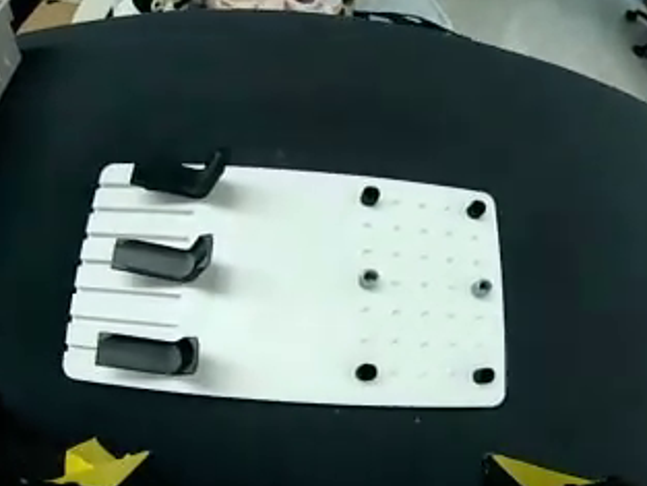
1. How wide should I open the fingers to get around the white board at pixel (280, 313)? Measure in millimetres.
156mm
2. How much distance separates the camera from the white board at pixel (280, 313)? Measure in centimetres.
27.6cm
